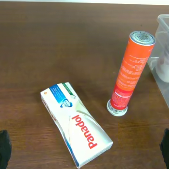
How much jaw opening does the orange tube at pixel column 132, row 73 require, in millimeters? 27 millimeters
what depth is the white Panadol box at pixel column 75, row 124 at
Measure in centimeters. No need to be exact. 21 centimeters
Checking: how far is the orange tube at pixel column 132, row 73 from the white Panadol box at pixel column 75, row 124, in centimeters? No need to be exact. 10 centimeters
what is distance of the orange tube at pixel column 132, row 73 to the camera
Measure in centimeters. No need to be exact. 19 centimeters
